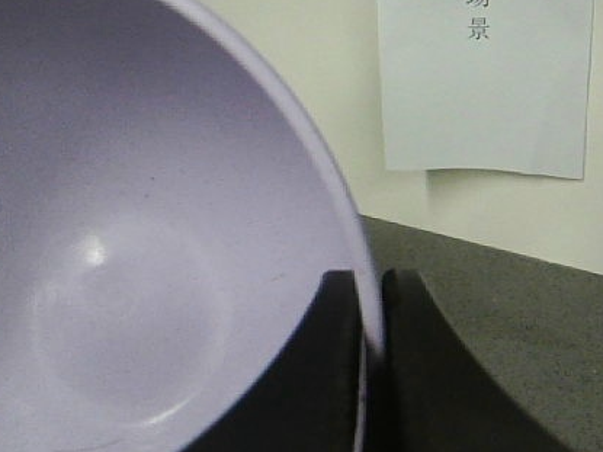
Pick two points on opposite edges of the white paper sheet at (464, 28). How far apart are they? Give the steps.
Actual size ~ 20.4 cm
Edges: (379, 28), (590, 28)
Size in the image = 590 - 379 = 211 px
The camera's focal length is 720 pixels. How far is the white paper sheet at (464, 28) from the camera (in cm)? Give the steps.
Distance from the camera = focal length * actual size / size in the image = 720 * 20.4 / 211 = 69.6 cm
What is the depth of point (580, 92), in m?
0.703
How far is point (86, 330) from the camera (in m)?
0.168
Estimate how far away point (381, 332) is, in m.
0.103
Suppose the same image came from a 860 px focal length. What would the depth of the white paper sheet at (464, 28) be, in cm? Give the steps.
Distance from the camera = focal length * actual size / size in the image = 860 * 20.4 / 211 = 83.1 cm
